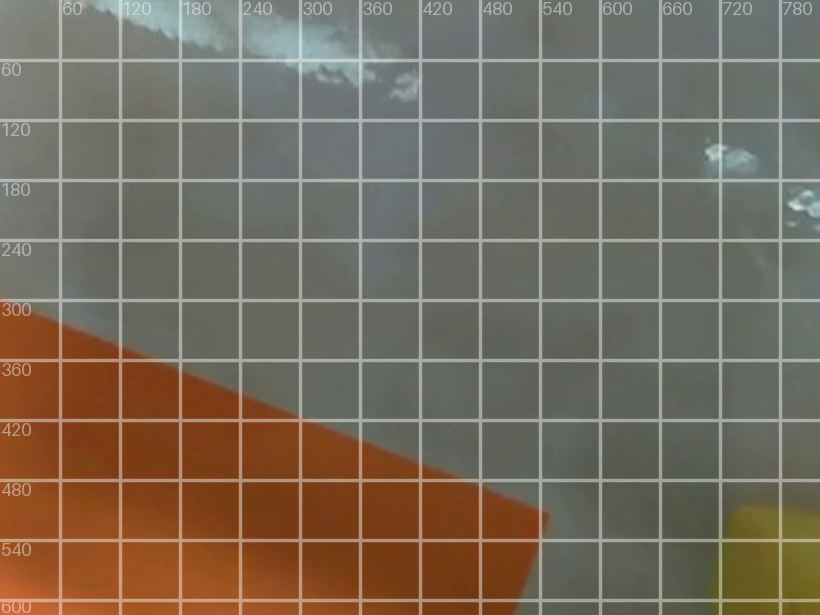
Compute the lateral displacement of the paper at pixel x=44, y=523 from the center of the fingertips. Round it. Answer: Left by 0.03 m
